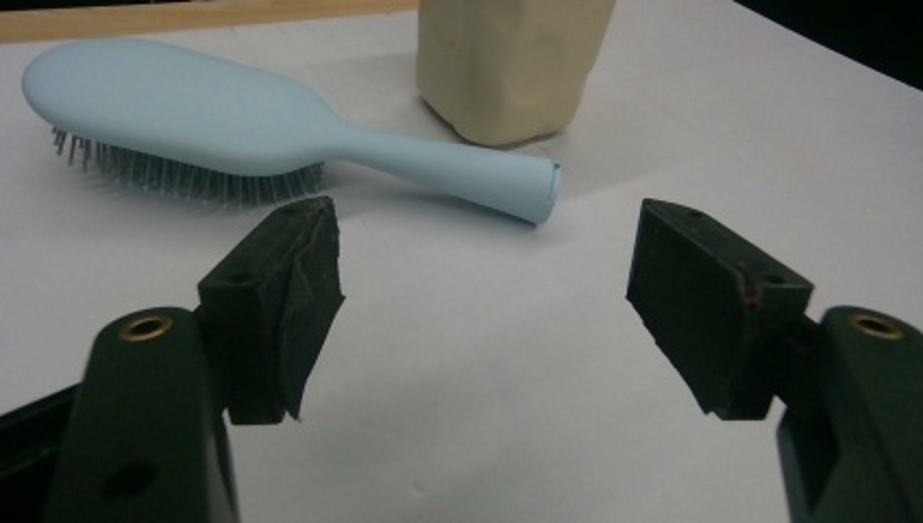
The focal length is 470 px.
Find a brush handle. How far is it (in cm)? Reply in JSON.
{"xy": [503, 179], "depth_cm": 21.1}
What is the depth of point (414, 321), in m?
0.18
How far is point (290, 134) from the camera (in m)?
0.20
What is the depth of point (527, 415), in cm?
16.5
